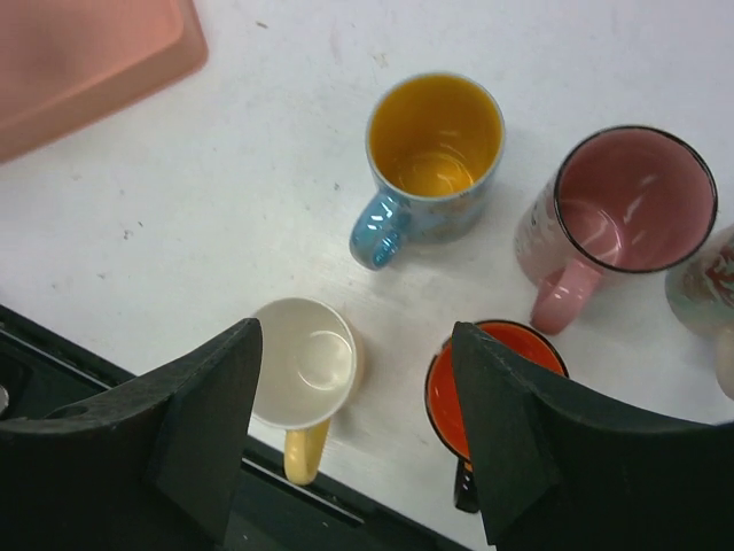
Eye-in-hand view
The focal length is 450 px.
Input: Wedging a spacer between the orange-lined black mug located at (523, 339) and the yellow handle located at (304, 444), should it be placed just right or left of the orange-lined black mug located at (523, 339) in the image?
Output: left
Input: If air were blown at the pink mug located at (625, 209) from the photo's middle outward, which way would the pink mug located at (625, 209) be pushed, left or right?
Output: right
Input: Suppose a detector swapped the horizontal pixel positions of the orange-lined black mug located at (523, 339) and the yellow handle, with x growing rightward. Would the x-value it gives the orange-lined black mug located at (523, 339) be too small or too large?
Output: too small
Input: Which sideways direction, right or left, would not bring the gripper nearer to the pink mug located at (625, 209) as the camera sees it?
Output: left
